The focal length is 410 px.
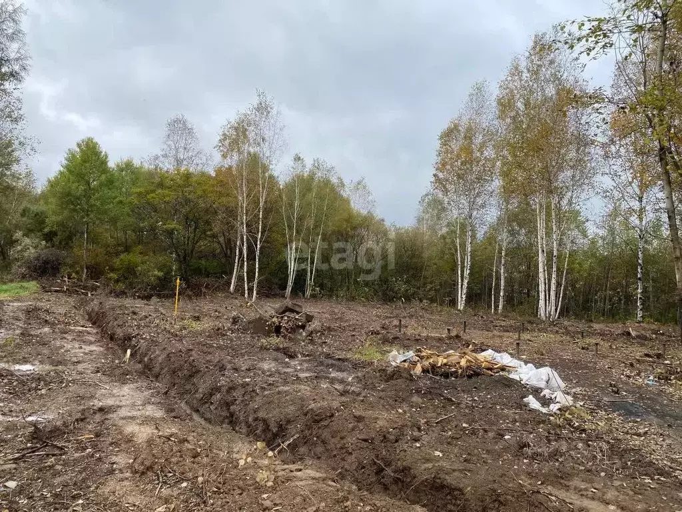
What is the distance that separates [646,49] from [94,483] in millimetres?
12017

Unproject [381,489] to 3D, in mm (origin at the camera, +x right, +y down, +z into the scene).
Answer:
(357, 2061, 3600)

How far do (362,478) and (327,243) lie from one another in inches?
966

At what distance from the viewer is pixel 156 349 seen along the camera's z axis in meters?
8.08

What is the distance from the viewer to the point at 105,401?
5652 millimetres

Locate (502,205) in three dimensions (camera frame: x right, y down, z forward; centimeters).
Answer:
(825, -257, 2078)

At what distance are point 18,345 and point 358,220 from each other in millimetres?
21309

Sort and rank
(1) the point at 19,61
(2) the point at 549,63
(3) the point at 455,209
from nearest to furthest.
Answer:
(1) the point at 19,61 → (2) the point at 549,63 → (3) the point at 455,209

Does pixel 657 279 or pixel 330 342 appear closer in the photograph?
pixel 330 342

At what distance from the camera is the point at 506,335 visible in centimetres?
1228

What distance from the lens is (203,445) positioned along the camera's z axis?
4.38 metres

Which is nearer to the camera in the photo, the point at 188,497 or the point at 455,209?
the point at 188,497

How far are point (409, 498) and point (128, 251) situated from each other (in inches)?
1047

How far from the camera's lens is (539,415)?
197 inches

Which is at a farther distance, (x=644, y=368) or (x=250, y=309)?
(x=250, y=309)

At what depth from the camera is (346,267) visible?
29.0m

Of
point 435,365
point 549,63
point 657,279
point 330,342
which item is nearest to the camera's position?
point 435,365

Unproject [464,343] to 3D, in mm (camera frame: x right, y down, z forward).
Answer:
(3076, 2164, 10125)

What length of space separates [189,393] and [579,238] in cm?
2657

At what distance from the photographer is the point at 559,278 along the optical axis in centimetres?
2892

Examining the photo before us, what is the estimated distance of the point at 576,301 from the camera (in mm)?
31062

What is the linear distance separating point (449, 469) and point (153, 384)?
518 cm

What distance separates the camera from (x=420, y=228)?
30.4 m
